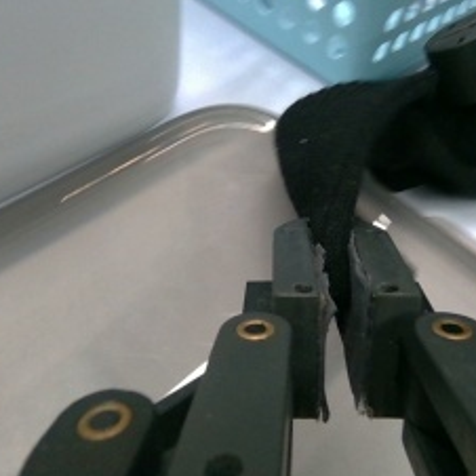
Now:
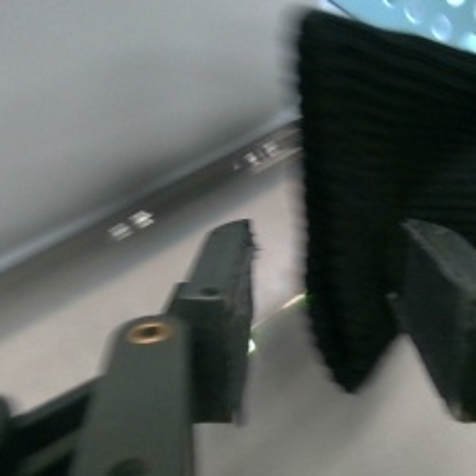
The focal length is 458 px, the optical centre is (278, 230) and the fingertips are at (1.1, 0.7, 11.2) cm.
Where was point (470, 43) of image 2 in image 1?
[334, 45]
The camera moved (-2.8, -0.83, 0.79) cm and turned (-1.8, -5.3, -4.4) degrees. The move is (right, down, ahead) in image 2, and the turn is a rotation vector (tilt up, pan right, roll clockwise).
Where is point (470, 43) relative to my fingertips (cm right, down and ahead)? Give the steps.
In image 1: (334, 45)
Lens distortion: small
Without the rotation = (334, 45) rotated by (1.8, 5.3, 4.4) degrees = (394, 31)
Shift in x = 394 - 470 = -76 px
Pixels from centre = 394 - 278 = 116 px
Depth = (focal length * move right - pixels from centre * move ahead) / shift = (458 * (-2.8) - 116 * 0.79) / (-76) = (-1282.4 - 91.64) / (-76) = -1374.04 / (-76) = 18.1 cm
Right of the camera = (x - centre x) * depth / focal length = (470 - 278) * 18.1 / 458 = 7.6 cm
Down from the camera = (y - centre y) * depth / focal length = (43 - 230) * 18.1 / 458 = -7.4 cm
From the fingertips = (right, down, depth) - fingertips = (7.6, -7.4, 18.1) - (1.1, 0.7, 11.2) = (6.5, -8.1, 6.9) cm
Is that point where the fingertips would close? no
